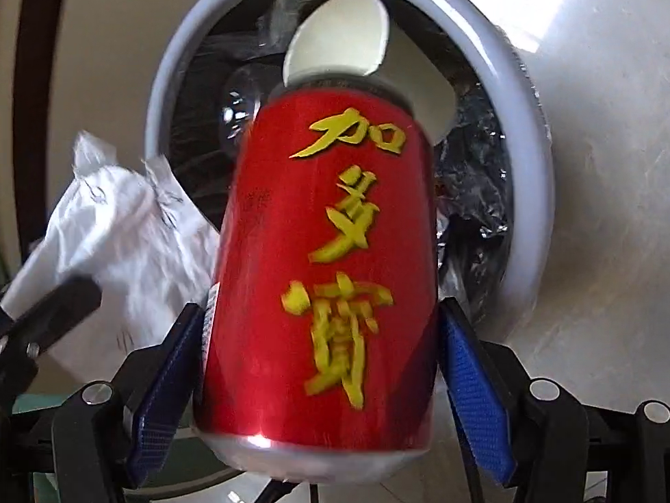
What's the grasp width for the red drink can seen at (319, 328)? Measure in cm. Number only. 5.6
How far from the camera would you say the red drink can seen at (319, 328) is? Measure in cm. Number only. 8.5
